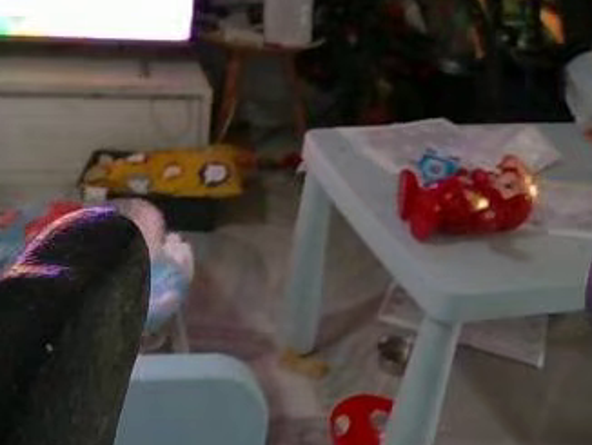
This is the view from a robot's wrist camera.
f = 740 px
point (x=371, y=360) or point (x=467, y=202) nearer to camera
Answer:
Point (x=467, y=202).
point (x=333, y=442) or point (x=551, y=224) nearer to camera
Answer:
Point (x=551, y=224).
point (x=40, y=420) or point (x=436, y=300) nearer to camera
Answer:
Point (x=40, y=420).
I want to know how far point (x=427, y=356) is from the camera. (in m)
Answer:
Roughly 0.927 meters.
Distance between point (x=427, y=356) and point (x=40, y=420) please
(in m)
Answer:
Roughly 0.893 meters.
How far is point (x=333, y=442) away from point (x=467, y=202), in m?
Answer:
Roughly 0.489 meters.
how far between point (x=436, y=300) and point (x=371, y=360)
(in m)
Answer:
Roughly 0.567 meters.
